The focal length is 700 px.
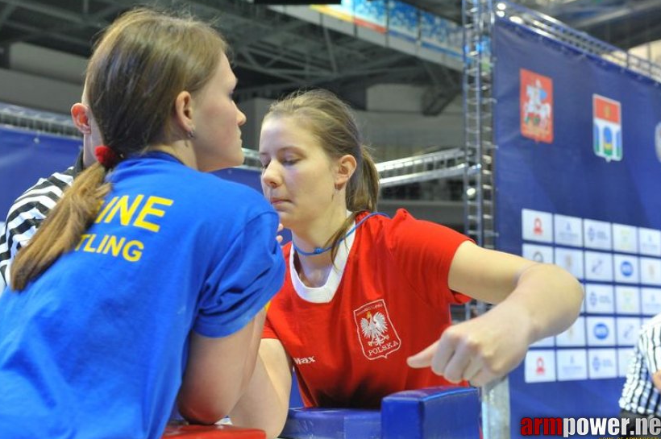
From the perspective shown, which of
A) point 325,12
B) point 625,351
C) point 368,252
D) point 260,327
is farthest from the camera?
point 325,12

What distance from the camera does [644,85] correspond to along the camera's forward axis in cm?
390

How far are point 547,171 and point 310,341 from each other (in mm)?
2149

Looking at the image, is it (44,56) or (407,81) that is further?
(407,81)

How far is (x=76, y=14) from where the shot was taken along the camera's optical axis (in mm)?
8100

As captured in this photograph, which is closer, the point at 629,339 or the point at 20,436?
the point at 20,436

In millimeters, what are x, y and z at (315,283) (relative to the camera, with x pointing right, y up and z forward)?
(-30, -129, 1404)

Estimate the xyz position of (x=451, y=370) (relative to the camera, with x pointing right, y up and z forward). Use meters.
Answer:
(0.09, -0.12, 0.55)

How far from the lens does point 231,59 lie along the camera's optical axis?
1.01 metres

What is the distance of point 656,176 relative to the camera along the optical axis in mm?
3844

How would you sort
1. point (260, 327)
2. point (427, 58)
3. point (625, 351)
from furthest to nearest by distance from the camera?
point (427, 58)
point (625, 351)
point (260, 327)

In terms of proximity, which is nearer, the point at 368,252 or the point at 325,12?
the point at 368,252

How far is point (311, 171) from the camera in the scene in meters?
1.39

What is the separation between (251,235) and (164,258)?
0.09m

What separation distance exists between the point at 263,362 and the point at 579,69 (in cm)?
274

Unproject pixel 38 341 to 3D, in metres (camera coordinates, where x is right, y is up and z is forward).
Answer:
(-0.26, -0.11, 0.62)

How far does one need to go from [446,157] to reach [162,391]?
3.01 metres

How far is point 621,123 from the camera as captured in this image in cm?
368

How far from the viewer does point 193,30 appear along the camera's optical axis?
83 cm

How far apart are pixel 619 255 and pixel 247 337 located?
3.19 metres

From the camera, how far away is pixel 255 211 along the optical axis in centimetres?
71

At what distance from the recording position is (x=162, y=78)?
767mm

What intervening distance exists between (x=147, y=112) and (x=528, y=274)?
454 millimetres
